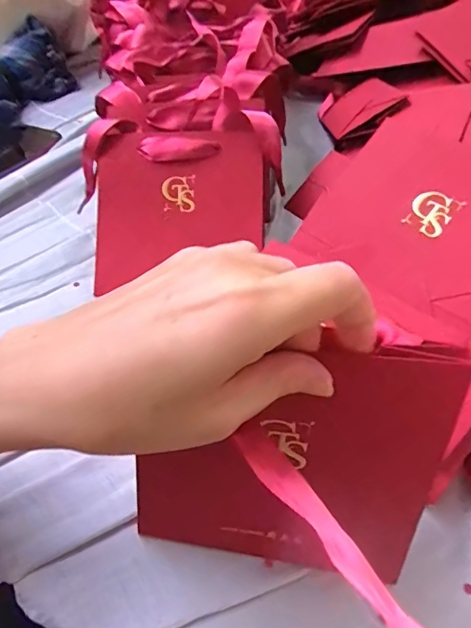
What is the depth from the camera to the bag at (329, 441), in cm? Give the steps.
Edges: (136, 457), (441, 457)
True size parallel to the image plane ≈ 14.6 cm
Size in the image = 441 − 136 = 305 px
Focal length ≈ 470 px
Depth = focal length × true size / size in the image = 470 × 14.6 / 305 = 22.5 cm
